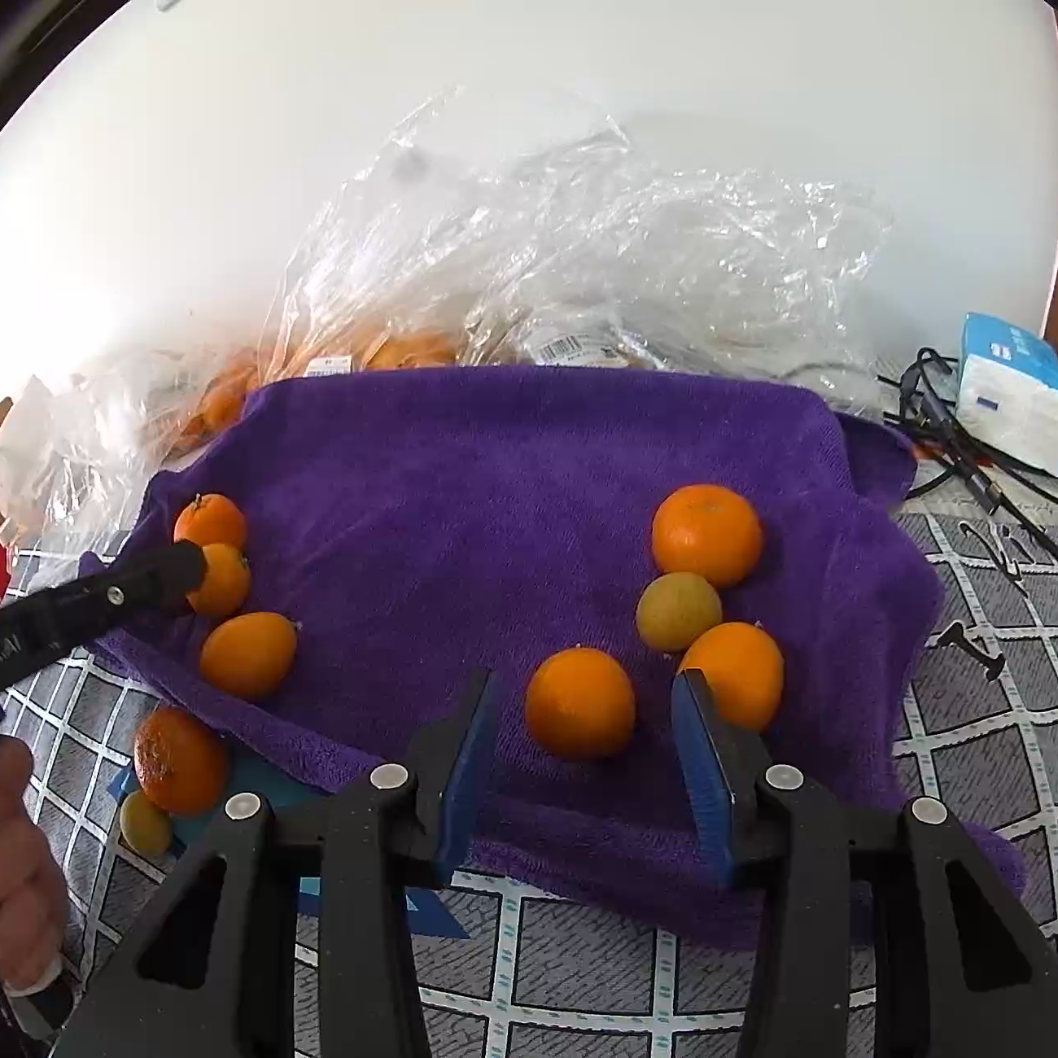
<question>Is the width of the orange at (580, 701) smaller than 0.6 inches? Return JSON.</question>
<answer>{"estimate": false}</answer>
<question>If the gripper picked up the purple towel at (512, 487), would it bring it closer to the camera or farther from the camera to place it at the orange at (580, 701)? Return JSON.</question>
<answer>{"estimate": "closer"}</answer>
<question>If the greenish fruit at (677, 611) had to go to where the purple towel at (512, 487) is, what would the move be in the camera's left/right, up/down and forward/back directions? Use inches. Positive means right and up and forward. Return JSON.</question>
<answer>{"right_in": -2.4, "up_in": 1.9, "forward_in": 3.0}</answer>
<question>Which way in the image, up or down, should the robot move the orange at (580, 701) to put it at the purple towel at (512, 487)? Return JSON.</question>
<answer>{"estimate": "up"}</answer>
